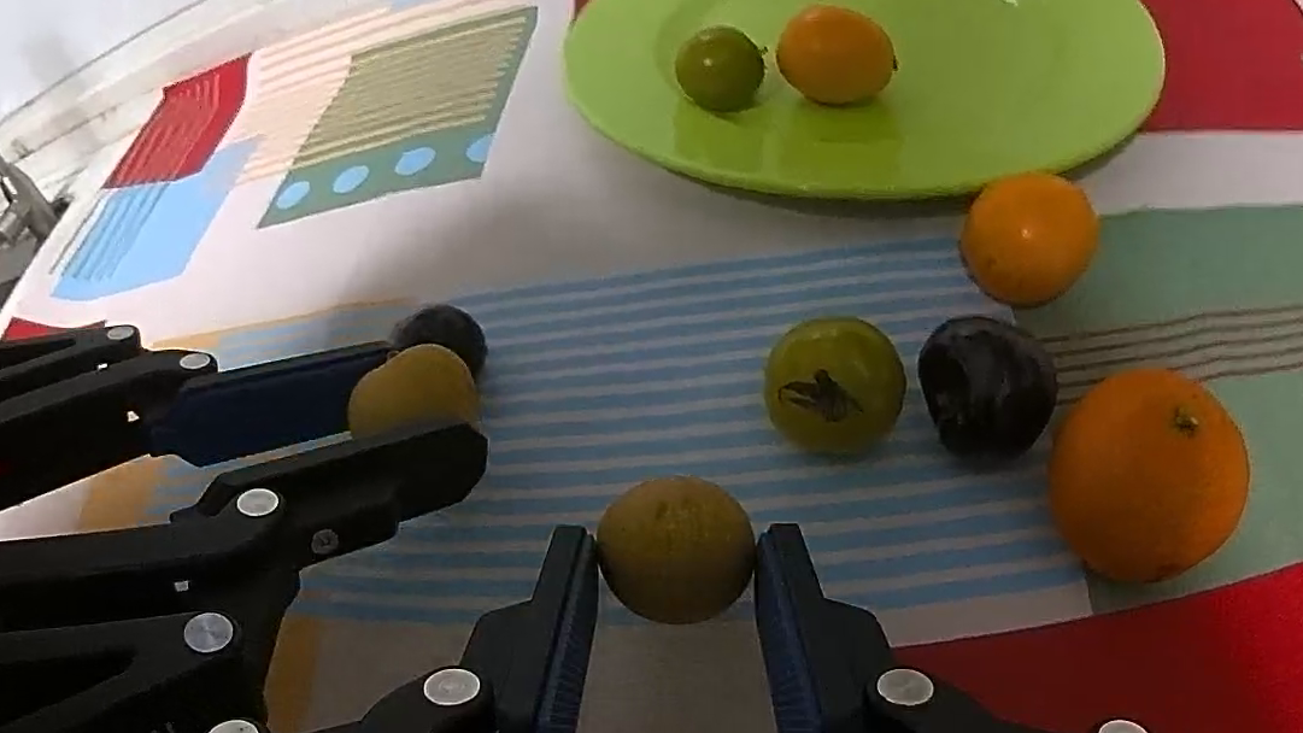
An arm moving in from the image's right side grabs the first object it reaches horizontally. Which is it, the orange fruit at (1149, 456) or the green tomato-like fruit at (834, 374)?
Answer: The orange fruit
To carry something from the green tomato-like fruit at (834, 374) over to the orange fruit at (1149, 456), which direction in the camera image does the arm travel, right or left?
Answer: Right
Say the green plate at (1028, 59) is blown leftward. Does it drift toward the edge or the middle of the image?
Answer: The middle
